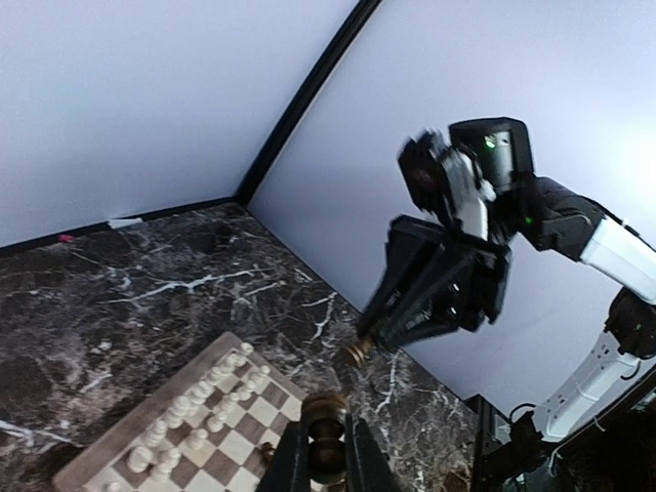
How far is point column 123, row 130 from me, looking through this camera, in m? About 0.415 metres.
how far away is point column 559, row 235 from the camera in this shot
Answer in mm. About 266 millimetres.
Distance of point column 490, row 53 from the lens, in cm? About 55.4 centimetres.
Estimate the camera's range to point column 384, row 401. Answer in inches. About 21.0 inches.
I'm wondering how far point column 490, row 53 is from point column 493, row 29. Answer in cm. About 5.5 centimetres.
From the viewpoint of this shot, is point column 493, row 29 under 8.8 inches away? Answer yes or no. No.
